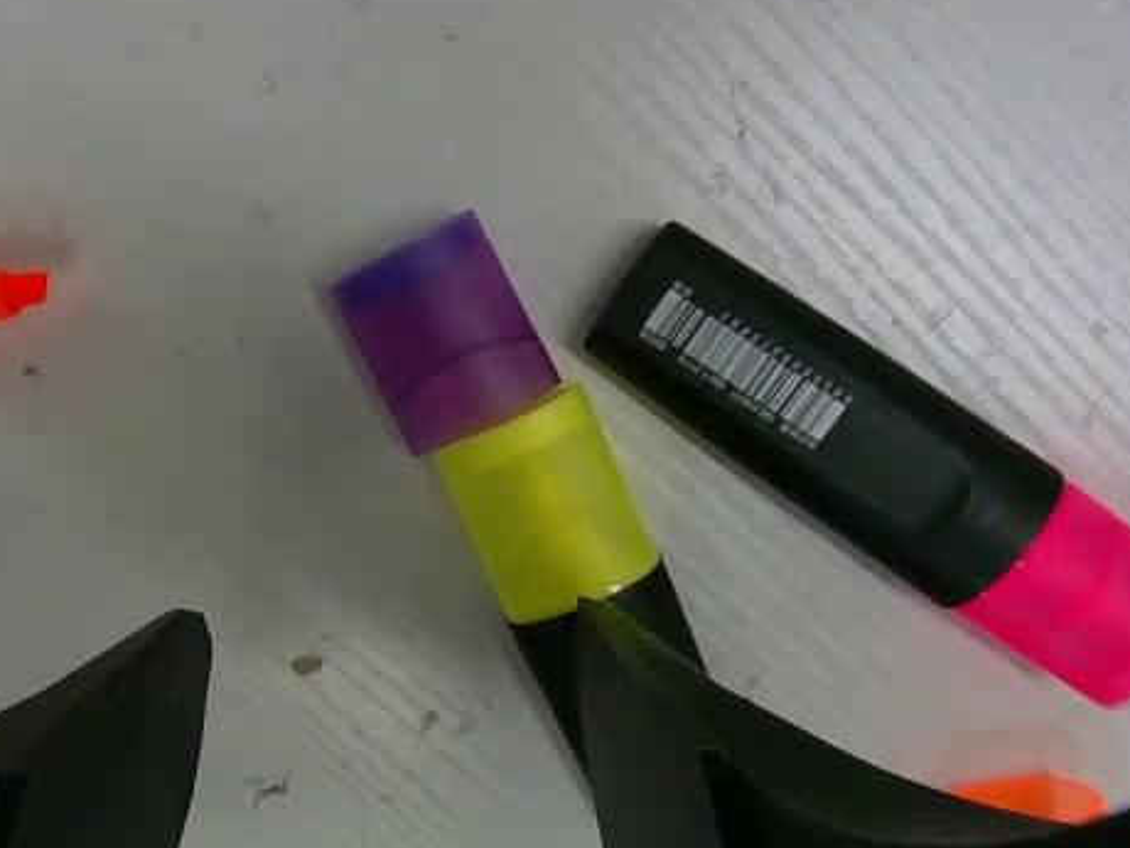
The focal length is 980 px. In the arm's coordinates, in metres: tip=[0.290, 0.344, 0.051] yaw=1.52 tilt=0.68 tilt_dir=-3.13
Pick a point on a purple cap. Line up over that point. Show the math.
Purple cap: pixel (433, 315)
Spot straight below the gripper: (402, 587)
Offset right in the picture ≈ 0.007 m
Offset up in the picture ≈ 0.046 m
Picture right, in the arm's axes = (cos(yaw), sin(yaw)) = (cos(1.52), sin(1.52)) = (0.051, 0.999)
Picture up, in the arm's axes = (-sin(yaw), cos(yaw)) = (-0.999, 0.051)
Move = offset right × picture right + offset up × picture up = 0.007 × (0.051, 0.999) + 0.046 × (-0.999, 0.051) = (-0.046, 0.009) m
New position = tip + move = (0.290, 0.344) + (-0.046, 0.009) = (0.244, 0.353) m
Length of the move = √((-0.046)² + 0.009²) = 0.047 m
Lined up to begin with (within 0.02 m)? 0.047 ≥ 0.02, so no
